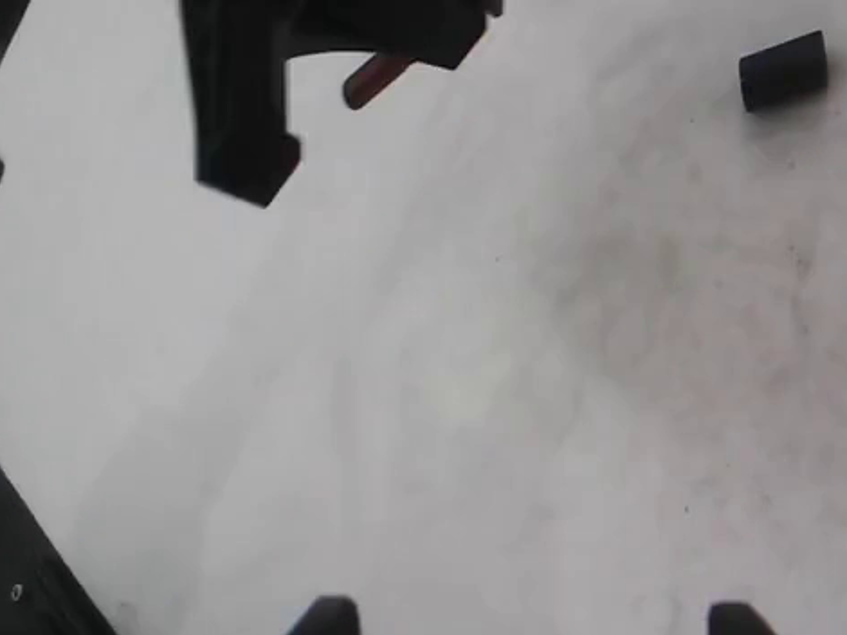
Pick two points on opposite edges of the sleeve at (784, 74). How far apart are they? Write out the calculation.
Actual span ≈ 2.2 cm
Opposite edges: (775, 46), (794, 104)
Span in the image = √((794 - 775)² + (104 - 46)²) = 61 px
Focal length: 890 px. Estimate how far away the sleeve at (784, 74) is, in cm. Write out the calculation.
Distance = focal length · actual span / span in the image = 890 · 2.2 / 61 = 32.1 cm
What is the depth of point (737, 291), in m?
0.33
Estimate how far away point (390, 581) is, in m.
0.37
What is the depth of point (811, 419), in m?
0.31
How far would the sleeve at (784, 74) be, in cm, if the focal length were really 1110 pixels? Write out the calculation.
Distance = focal length · actual span / span in the image = 1110 · 2.2 / 61 = 40.0 cm
